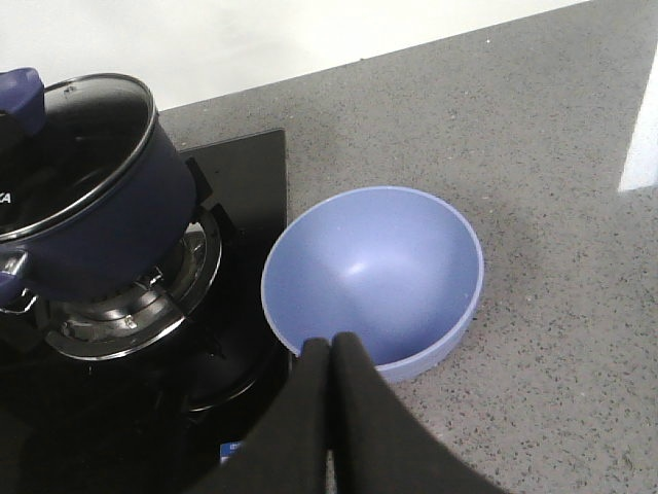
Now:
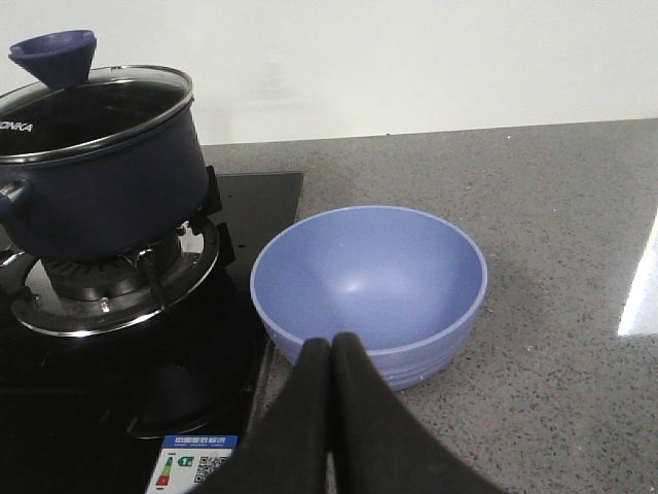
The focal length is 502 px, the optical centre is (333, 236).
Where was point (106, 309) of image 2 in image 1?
[133, 325]
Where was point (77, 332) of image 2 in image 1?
[114, 354]
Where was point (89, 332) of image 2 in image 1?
[125, 352]
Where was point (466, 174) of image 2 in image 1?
[449, 99]
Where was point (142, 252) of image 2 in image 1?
[153, 280]
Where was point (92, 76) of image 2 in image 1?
[49, 108]
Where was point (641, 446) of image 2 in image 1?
[637, 383]
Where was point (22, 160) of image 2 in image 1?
[14, 235]
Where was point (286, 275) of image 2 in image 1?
[293, 273]
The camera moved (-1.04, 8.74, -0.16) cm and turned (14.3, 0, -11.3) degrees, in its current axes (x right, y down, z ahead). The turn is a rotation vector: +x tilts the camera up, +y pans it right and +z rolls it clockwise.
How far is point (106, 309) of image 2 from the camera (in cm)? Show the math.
Same point in image 1: (133, 325)
Lens distortion: small
Corrected for the turn = (133, 325) rotated by (-14.3, 0, 11.3) degrees = (92, 417)
Shift in y = 417 - 309 = 108 px
Pixels from centre = 417 - 236 = 181 px
Depth = (focal length · move down - pixels from centre · move ahead) / shift = (502 · 8.74 - 181 · (-0.16)) / 108 = (4387.48 - (-28.96)) / 108 = 4416.44 / 108 = 40.9 cm
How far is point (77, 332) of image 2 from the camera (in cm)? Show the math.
Same point in image 1: (114, 354)
Lens distortion: small
Corrected for the turn = (114, 354) rotated by (-14.3, 0, 11.3) degrees = (62, 445)
Shift in y = 445 - 332 = 113 px
Pixels from centre = 445 - 236 = 209 px
Depth = (focal length · move down - pixels from centre · move ahead) / shift = (502 · 8.74 - 209 · (-0.16)) / 113 = (4387.48 - (-33.44)) / 113 = 4420.92 / 113 = 39.1 cm
